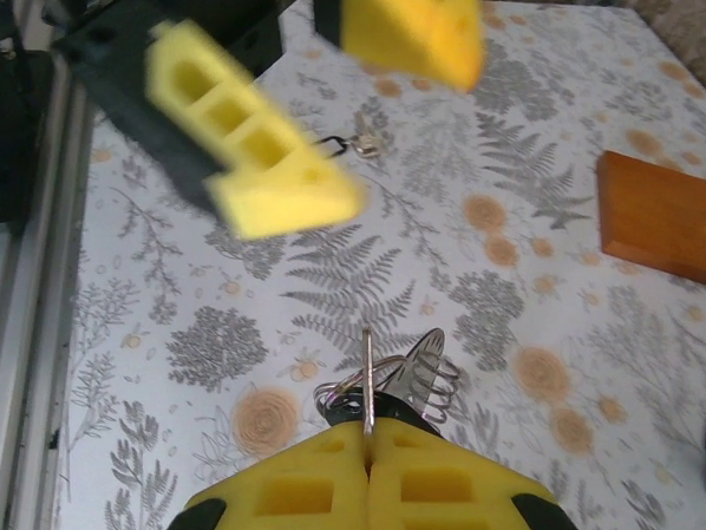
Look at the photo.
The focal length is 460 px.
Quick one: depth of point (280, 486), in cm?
7
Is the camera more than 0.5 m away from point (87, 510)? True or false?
False.
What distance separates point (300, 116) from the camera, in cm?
44
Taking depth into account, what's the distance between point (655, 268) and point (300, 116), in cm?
35
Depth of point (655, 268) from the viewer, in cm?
40
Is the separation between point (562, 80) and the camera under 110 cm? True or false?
True.
